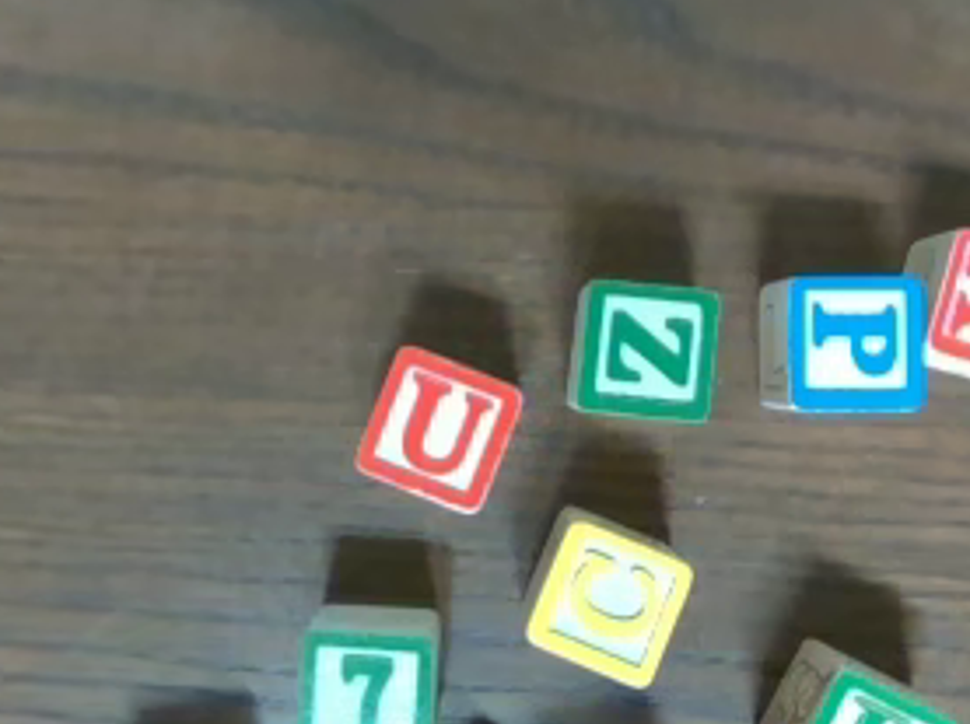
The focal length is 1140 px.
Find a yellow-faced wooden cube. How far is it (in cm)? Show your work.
Position in the image: (611, 585)
Opposite edges: (536, 569), (675, 627)
Apparent span = √((675 - 536)² + (627 - 569)²) = 151 px
Physical span ≈ 3.3 cm
Distance from the camera = focal length · physical span / apparent span = 1140 · 3.3 / 151 = 24.9 cm
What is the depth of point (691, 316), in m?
0.255
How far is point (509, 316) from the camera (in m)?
0.287
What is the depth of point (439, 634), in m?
0.284
